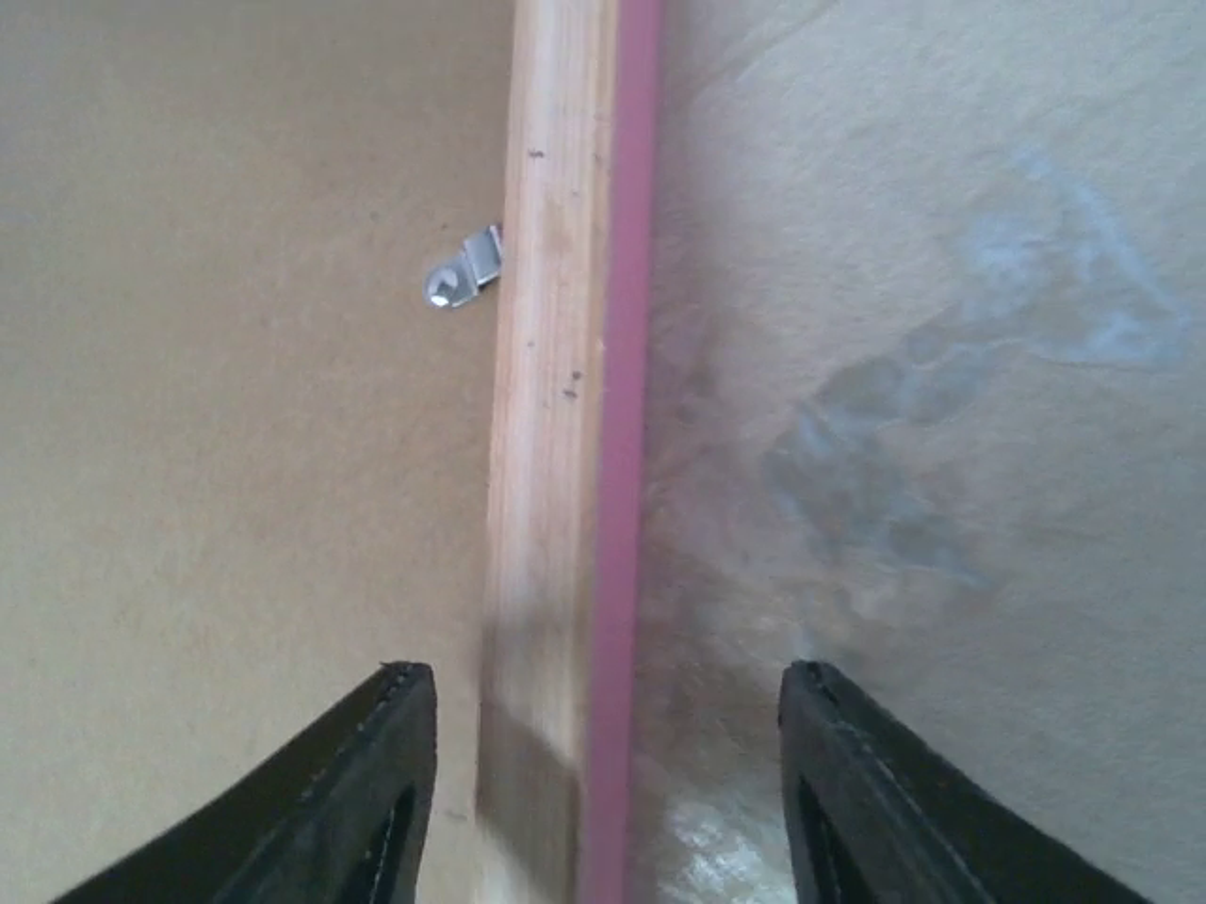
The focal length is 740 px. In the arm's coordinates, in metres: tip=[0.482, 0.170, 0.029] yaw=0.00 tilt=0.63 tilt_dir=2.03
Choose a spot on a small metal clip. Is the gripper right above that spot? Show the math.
Small metal clip: pixel (458, 281)
Going straight down, the gripper lands at: (608, 704)
Gap right in the image ≈ -0.031 m
Gap up in the image ≈ 0.065 m
Image right, in the arm's axes = (cos(yaw), sin(yaw)) = (cos(0.00), sin(0.00)) = (1.000, 0.000)
Image up, in the arm's axes = (-sin(yaw), cos(yaw)) = (0.000, 1.000)
Move = gap right × image right + gap up × image up = -0.031 × (1.000, 0.000) + 0.065 × (0.000, 1.000) = (-0.031, 0.065) m
Goal = tip + move = (0.482, 0.170) + (-0.031, 0.065) = (0.451, 0.235) m
Length of the move = √((-0.031)² + 0.065²) = 0.072 m
Lined up (within 0.02 m)? 0.072 ≥ 0.02, so no
